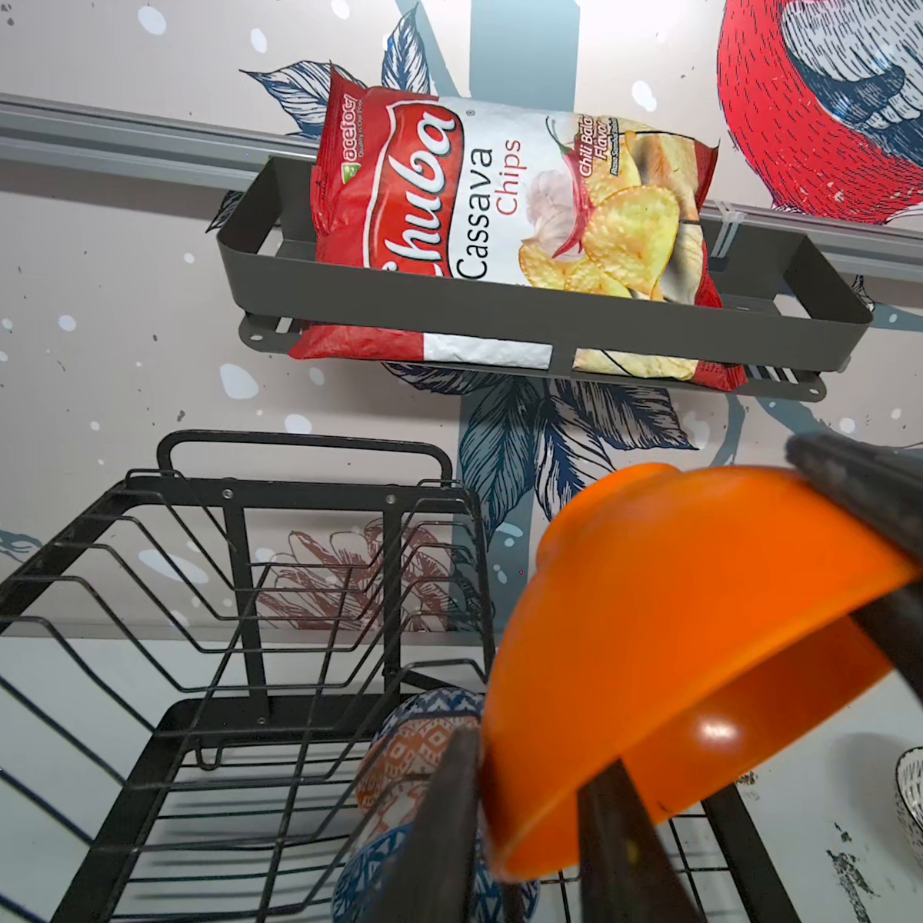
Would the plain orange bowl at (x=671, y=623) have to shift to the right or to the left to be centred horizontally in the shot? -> left
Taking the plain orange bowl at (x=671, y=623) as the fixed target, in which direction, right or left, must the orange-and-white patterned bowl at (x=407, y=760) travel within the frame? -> right
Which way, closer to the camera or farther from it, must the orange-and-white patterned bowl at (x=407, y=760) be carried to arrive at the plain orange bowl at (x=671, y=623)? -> closer
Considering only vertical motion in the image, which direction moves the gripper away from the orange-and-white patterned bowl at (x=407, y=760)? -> up
